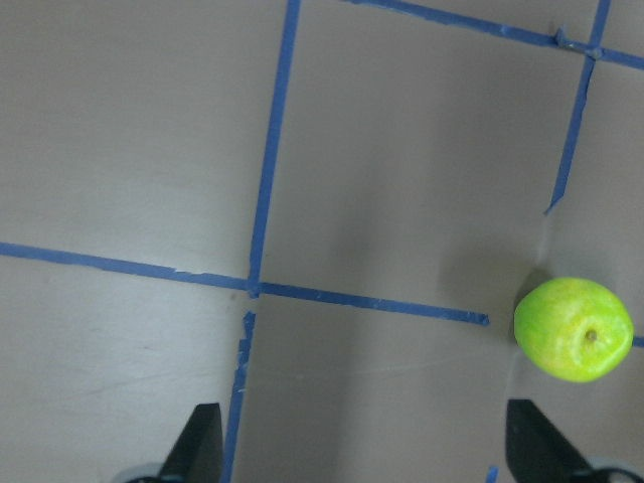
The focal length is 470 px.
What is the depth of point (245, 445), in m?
0.400
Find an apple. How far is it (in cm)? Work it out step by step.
Location: (574, 326)
Opposite edges: (531, 360), (616, 297)
Size in pixels = √((616 - 531)² + (360 - 297)²) = 106 px
True size ≈ 7.9 cm
Depth = focal length · true size / size in pixels = 470 · 7.9 / 106 = 35.0 cm
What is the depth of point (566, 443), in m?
0.117
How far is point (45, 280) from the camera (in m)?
0.365
